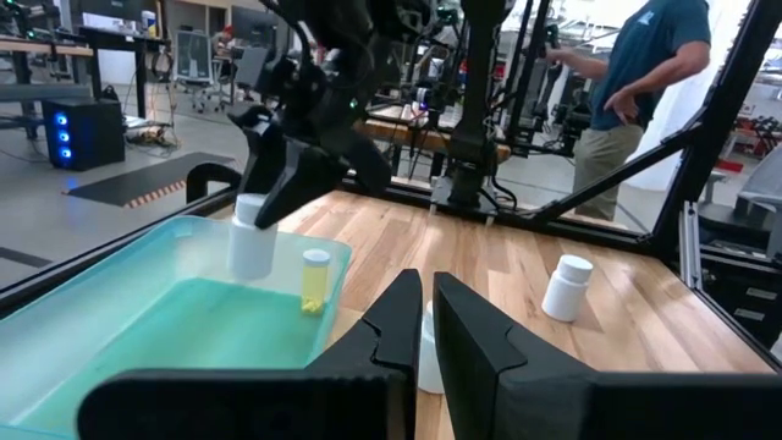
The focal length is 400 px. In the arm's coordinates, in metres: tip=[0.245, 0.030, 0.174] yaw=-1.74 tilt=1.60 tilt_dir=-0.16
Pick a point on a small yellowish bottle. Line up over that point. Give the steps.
Small yellowish bottle: at (315, 280)
Where the gripper would land: below the picture
Gap right in the picture ~ -0.069 m
Gap up in the picture ~ 0.251 m
Picture right, in the arm's axes = (cos(yaw), sin(yaw)) = (cos(-1.74), sin(-1.74)) = (-0.168, -0.986)
Picture up, in the arm's axes = (-sin(yaw), cos(yaw)) = (0.986, -0.168)
Move = gap right * picture right + gap up * picture up = -0.069 * (-0.168, -0.986) + 0.251 * (0.986, -0.168) = (0.259, 0.026) m
New position = tip + move = (0.245, 0.030) + (0.259, 0.026) = (0.504, 0.056) m
Distance to move = sqrt(0.259**2 + 0.026**2) = 0.260 m
Lined up before moving (within 0.02 m)? 0.260 >= 0.02, so no
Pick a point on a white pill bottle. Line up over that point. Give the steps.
White pill bottle: at (249, 242)
Where the gripper would land: below the picture
Gap right in the picture ~ -0.128 m
Gap up in the picture ~ 0.232 m
Picture right, in the arm's axes = (cos(yaw), sin(yaw)) = (cos(-1.74), sin(-1.74)) = (-0.168, -0.986)
Picture up, in the arm's axes = (-sin(yaw), cos(yaw)) = (0.986, -0.168)
Move = gap right * picture right + gap up * picture up = -0.128 * (-0.168, -0.986) + 0.232 * (0.986, -0.168) = (0.250, 0.087) m
New position = tip + move = (0.245, 0.030) + (0.250, 0.087) = (0.495, 0.117) m
Distance to move = sqrt(0.250**2 + 0.087**2) = 0.265 m
Lined up before moving (within 0.02 m)? 0.265 >= 0.02, so no
